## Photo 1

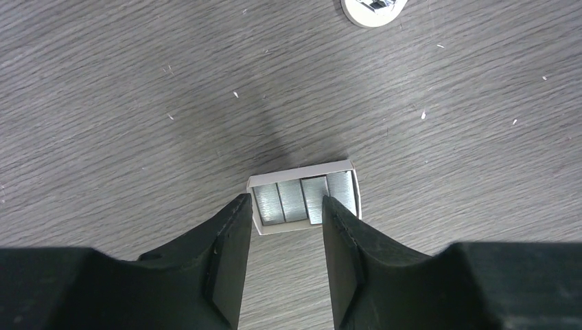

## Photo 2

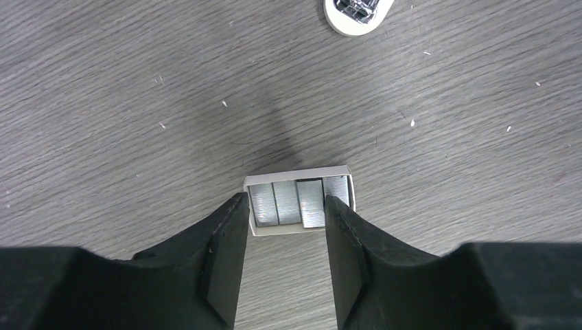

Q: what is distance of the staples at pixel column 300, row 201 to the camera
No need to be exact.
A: 6 in
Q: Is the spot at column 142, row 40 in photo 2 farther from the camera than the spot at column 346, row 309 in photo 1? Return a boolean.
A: true
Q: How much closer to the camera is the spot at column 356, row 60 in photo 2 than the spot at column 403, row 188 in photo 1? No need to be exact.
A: 1 in
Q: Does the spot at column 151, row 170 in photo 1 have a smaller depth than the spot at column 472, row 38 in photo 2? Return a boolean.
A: false
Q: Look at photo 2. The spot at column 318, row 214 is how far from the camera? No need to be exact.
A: 6 in
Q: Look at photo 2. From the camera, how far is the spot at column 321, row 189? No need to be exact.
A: 6 in
